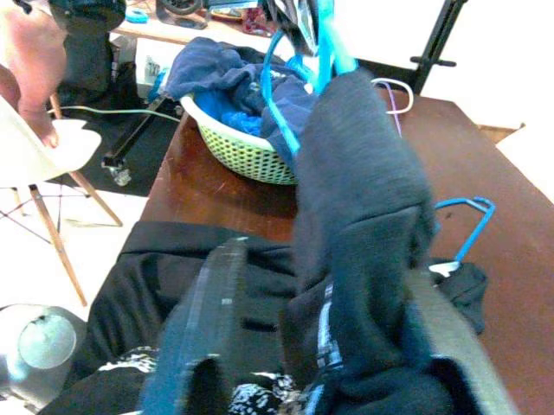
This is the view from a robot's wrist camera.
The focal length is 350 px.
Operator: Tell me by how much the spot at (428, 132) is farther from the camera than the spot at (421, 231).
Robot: Depth difference is 0.615 metres.
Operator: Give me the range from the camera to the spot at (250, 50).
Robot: The spot at (250, 50) sits about 0.538 metres away.
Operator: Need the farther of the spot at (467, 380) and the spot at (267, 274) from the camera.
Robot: The spot at (267, 274) is further.
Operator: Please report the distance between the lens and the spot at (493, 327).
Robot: About 0.362 metres from the camera.
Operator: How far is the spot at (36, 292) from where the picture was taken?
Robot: 1.140 metres from the camera.
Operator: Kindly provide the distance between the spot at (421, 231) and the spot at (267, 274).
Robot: Roughly 0.272 metres.
